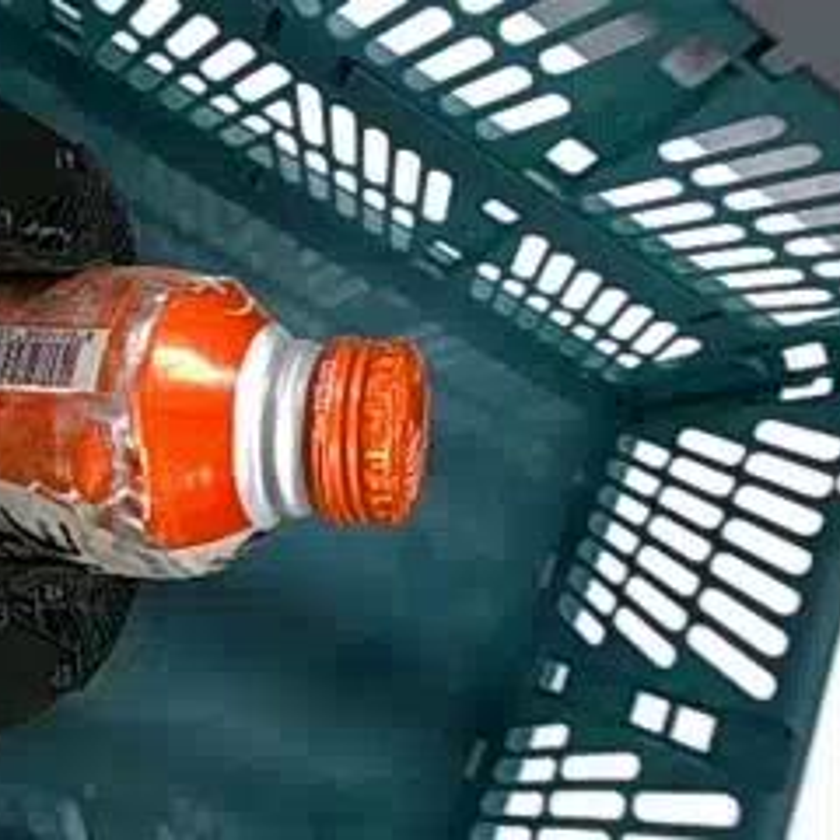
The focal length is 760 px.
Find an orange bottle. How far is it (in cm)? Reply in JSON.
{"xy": [89, 418], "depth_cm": 13.5}
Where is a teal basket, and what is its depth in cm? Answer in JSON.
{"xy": [775, 414], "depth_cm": 28.5}
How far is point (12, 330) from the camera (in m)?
0.146
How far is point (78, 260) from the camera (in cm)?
15.3
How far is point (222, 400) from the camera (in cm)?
13.9
